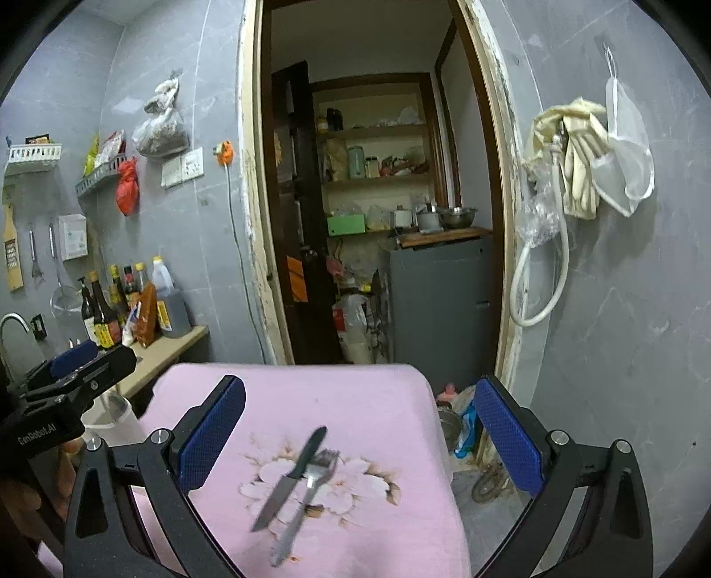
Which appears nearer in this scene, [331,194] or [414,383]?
[414,383]

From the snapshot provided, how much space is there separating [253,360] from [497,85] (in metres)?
1.114

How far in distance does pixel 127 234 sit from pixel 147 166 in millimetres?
257

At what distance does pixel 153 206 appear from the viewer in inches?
26.55

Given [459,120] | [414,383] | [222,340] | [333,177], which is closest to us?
[414,383]

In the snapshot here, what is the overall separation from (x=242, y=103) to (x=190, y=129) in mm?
185

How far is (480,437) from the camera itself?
0.947 meters

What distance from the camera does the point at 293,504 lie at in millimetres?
236

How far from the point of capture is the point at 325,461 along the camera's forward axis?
301 millimetres

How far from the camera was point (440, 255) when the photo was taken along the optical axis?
3.406 ft

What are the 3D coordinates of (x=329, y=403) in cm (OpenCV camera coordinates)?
(-4.5, 16.2, 40.6)

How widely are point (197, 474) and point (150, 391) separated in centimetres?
66.7

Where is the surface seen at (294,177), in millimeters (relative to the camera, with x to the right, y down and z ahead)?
(-362, -707, 1440)

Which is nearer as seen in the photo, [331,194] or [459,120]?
[459,120]

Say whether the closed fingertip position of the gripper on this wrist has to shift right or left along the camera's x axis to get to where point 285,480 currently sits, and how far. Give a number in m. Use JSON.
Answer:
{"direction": "left", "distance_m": 0.088}

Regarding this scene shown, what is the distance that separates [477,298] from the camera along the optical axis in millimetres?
1095

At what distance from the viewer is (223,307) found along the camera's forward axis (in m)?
0.764

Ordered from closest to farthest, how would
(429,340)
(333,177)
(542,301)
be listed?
1. (542,301)
2. (429,340)
3. (333,177)

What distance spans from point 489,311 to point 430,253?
0.389 m

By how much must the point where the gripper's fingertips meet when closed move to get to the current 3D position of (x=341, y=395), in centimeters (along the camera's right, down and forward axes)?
(-2.6, 11.5, 29.1)

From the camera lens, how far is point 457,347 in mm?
1164

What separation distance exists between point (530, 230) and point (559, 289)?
0.188 m

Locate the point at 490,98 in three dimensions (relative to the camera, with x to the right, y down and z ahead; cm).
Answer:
(38.2, -57.9, 55.3)

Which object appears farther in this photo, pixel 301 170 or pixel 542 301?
pixel 301 170

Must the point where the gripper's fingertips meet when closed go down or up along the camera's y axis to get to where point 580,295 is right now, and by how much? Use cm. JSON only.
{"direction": "up", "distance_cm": 4.7}

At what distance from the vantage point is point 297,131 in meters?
1.349

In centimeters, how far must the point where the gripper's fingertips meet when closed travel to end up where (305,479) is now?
23.8
